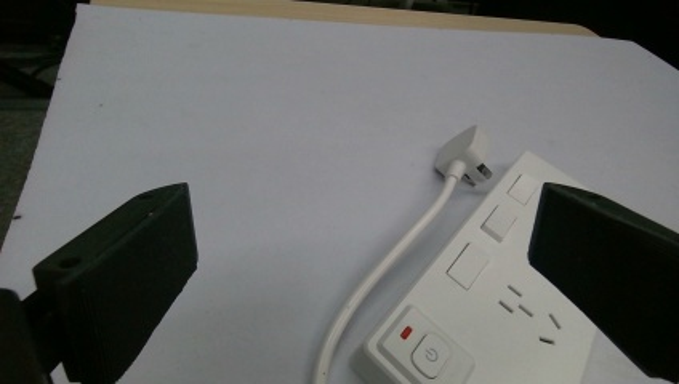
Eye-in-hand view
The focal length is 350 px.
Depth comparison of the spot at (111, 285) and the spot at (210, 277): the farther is the spot at (210, 277).
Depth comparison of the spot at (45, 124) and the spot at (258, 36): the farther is the spot at (258, 36).
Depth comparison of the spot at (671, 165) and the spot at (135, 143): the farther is the spot at (671, 165).
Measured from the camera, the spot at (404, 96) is 334 millimetres away.
